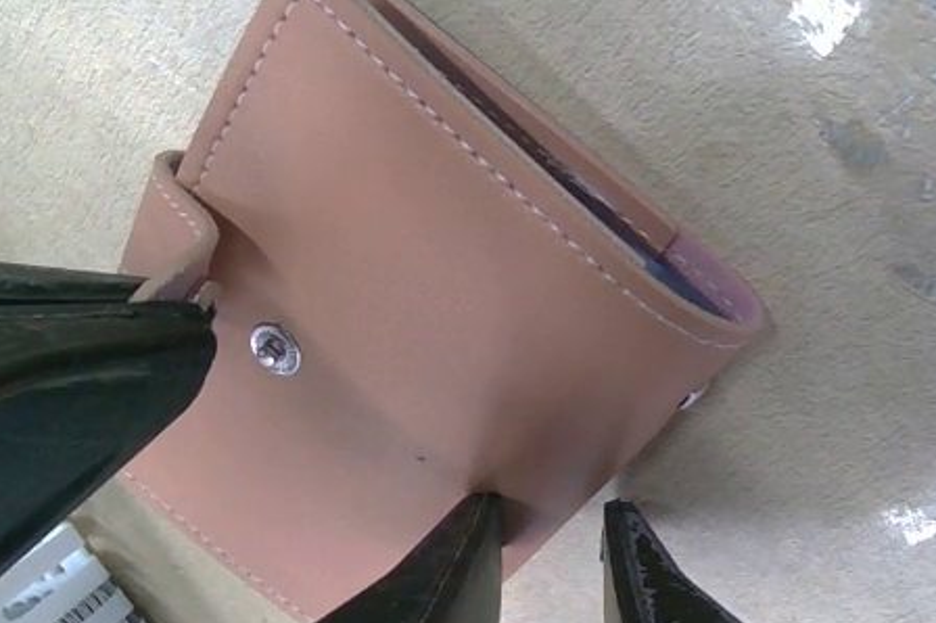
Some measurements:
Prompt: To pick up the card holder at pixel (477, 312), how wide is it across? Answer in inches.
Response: 3.2 inches

